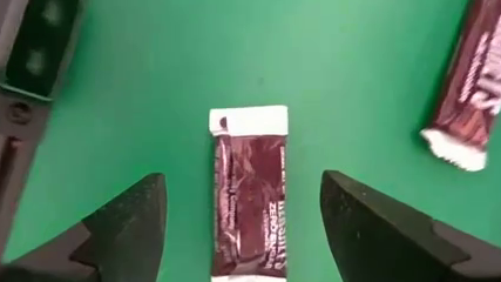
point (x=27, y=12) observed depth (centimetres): 10.3
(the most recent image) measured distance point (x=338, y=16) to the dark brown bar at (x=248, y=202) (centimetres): 9.1
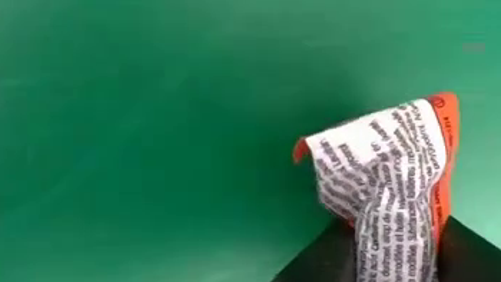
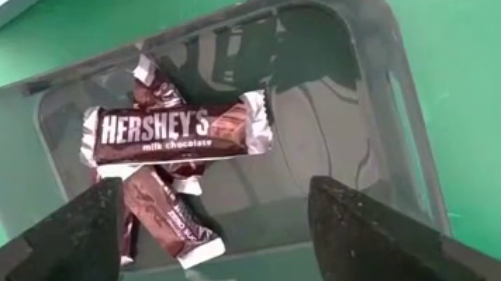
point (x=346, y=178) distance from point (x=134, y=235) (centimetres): 12.0
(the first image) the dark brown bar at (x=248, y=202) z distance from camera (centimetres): 15.5
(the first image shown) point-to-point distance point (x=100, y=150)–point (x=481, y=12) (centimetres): 17.8
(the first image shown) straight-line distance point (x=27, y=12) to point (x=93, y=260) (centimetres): 8.2
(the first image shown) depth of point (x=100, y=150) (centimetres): 15.6
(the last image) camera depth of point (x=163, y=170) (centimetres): 22.7
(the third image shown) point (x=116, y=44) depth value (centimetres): 23.3
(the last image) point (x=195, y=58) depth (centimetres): 22.6
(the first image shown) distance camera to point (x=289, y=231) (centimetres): 17.1
